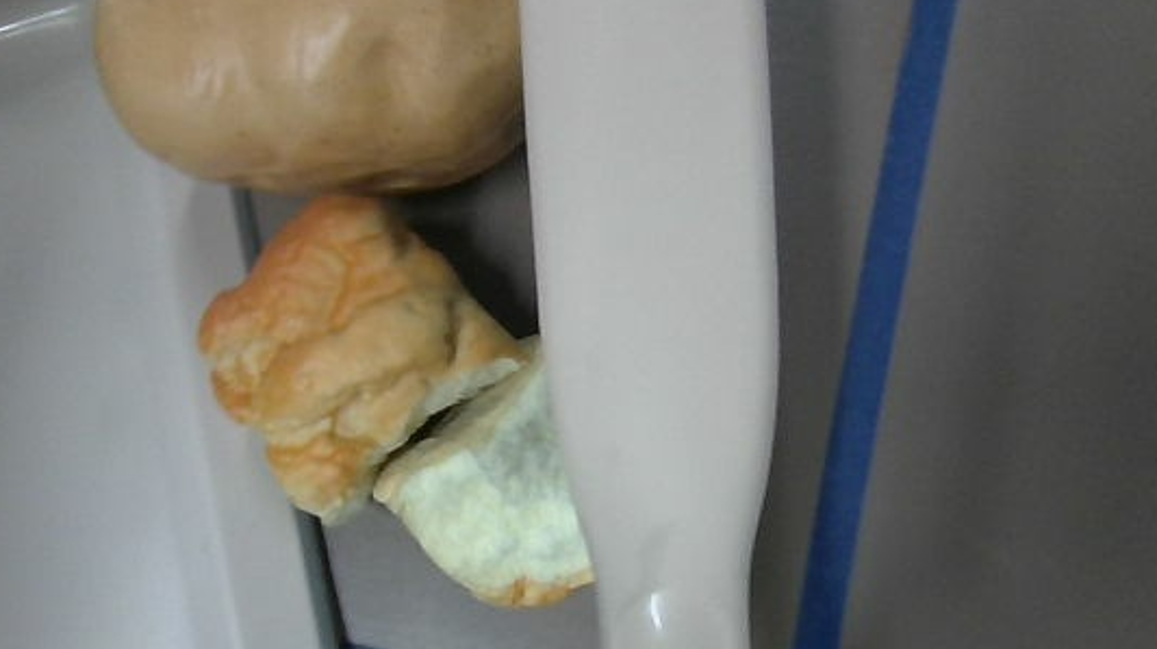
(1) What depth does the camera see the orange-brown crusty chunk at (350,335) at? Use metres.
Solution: 0.195 metres.
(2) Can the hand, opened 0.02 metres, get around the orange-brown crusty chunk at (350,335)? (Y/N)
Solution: N.
